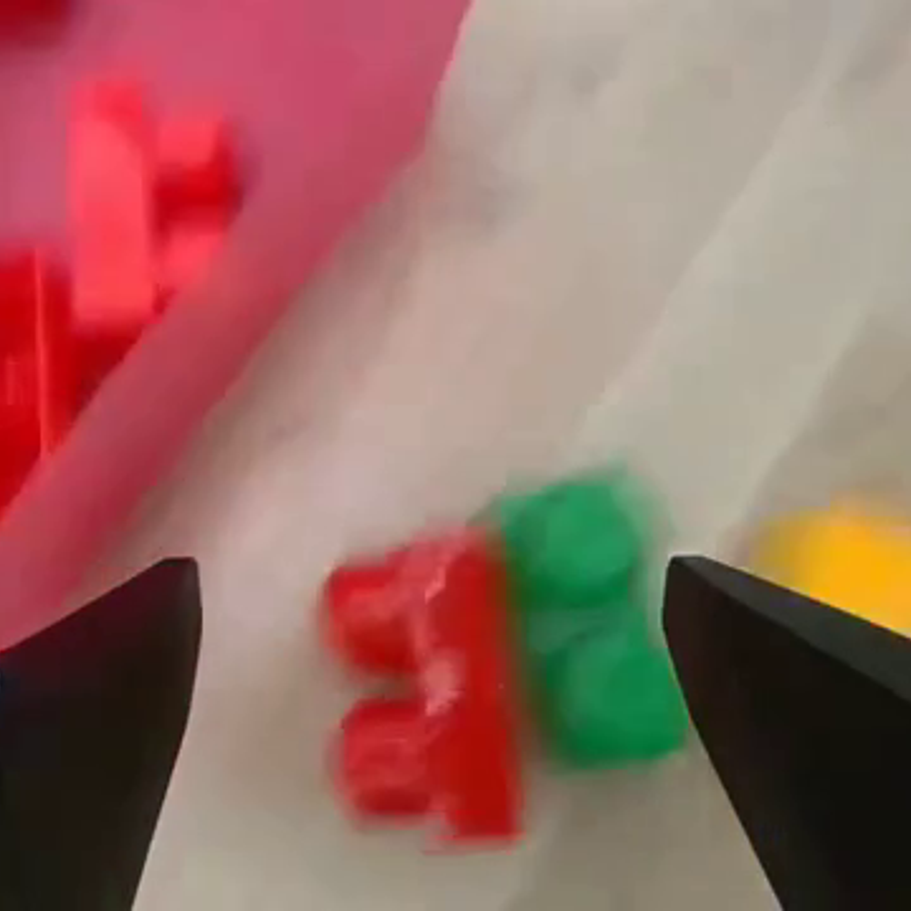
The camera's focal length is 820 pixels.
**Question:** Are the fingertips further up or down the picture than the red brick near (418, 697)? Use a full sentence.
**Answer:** In the picture, the fingertips appear further up.

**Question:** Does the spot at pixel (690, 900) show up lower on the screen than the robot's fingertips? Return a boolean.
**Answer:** True.

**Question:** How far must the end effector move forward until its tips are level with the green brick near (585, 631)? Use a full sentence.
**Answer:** The green brick near (585, 631) lies ahead of the gripper tips, along the gripper axis, by 47 mm.

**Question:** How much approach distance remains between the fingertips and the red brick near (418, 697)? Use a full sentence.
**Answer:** To be level with the red brick near (418, 697), the gripper must still advance 48 mm.

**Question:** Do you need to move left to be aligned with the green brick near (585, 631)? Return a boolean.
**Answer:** false

